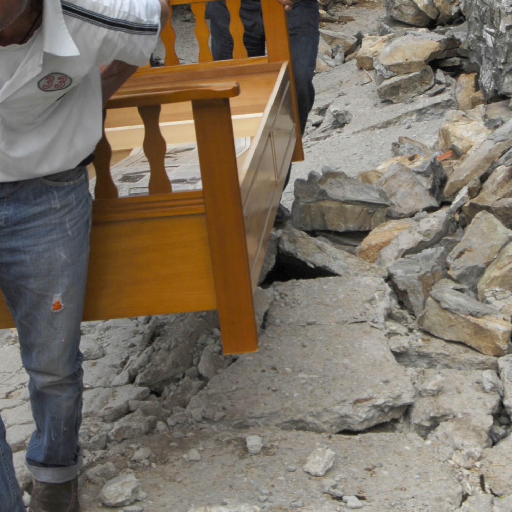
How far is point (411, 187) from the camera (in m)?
5.17
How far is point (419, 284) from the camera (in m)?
4.16
